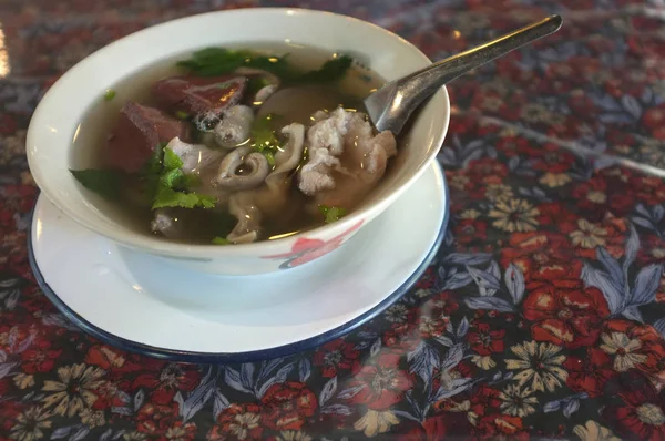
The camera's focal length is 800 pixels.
Query: How far away from the viewer does the white saucer plate sit, in cm?
Result: Close to 29.2 cm.
Query: the depth at the metal spoon, in cm?
Result: 31.0 cm from the camera.
